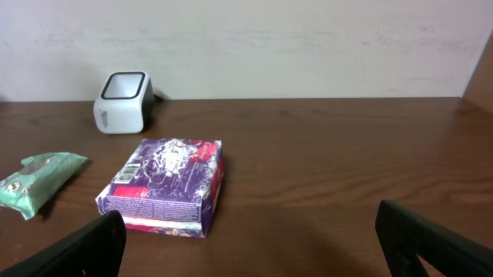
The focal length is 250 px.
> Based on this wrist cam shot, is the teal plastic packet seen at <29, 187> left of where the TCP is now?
yes
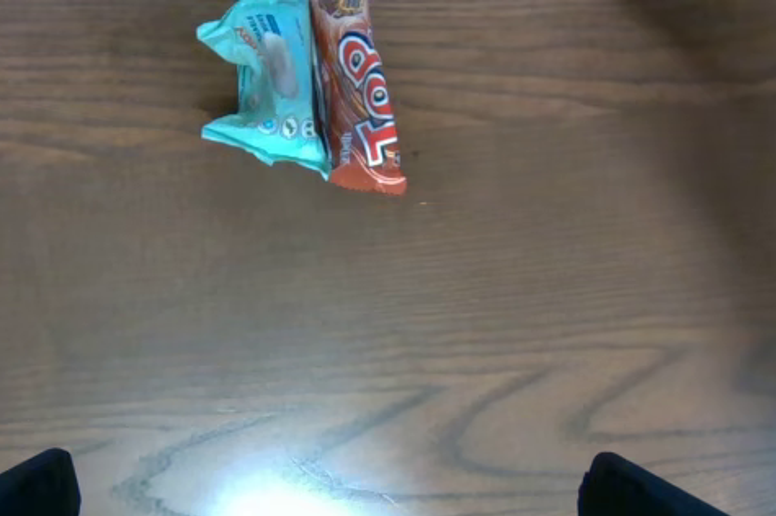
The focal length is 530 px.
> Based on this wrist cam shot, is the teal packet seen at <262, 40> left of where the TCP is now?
yes
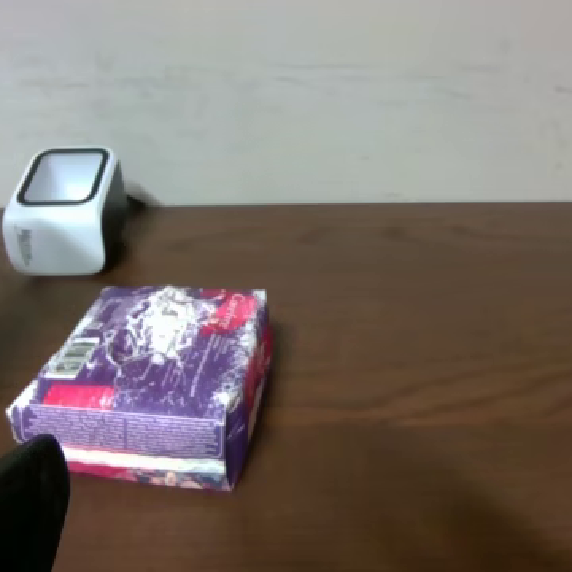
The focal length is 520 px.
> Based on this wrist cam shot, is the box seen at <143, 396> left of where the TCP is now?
yes
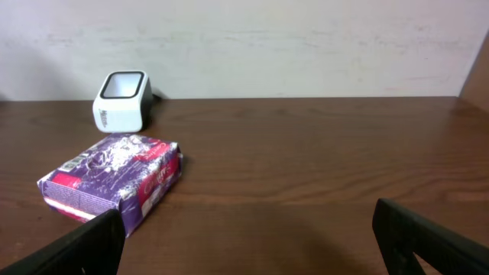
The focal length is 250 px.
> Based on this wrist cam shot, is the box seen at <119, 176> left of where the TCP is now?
yes
